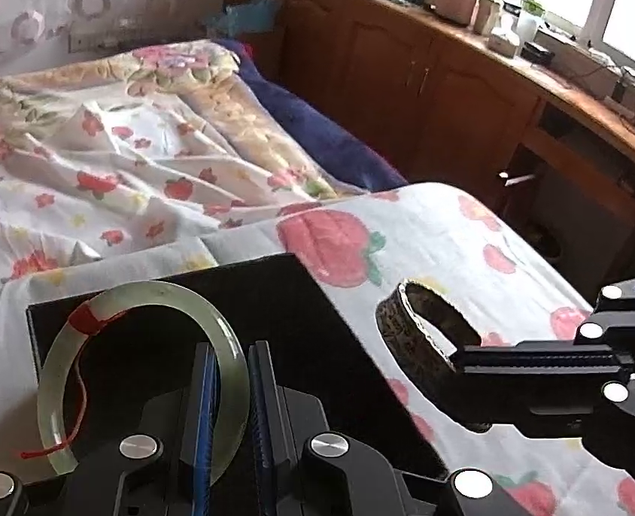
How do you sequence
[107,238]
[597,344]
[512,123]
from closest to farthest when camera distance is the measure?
[597,344], [107,238], [512,123]

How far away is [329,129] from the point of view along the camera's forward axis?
3.455ft

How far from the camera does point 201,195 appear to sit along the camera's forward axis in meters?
0.733

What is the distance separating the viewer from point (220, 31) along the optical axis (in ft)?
5.167

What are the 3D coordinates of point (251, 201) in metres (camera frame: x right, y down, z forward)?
(-0.105, -0.090, 0.732)

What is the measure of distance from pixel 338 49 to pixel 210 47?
0.569m

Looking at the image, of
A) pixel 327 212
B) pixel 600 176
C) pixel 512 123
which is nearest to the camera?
pixel 327 212

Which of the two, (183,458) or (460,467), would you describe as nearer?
(183,458)

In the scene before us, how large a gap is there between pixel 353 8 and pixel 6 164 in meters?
1.265

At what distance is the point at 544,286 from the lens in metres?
0.365

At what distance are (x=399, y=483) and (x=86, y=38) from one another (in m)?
2.037

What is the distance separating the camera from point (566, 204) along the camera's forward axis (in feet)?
4.817

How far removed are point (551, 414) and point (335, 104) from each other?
66.52 inches

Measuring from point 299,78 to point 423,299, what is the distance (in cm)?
176.7

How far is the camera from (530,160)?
125.3cm

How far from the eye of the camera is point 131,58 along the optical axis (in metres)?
1.086

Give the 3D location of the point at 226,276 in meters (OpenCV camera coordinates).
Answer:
(-0.041, 0.008, 0.206)

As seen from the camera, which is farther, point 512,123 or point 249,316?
point 512,123

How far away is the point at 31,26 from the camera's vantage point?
1402 millimetres

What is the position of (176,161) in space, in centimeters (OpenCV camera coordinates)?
(-25.4, -17.7, 80.4)

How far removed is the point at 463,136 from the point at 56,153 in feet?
3.710

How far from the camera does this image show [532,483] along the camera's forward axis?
0.735 feet

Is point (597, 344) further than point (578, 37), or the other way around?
point (578, 37)
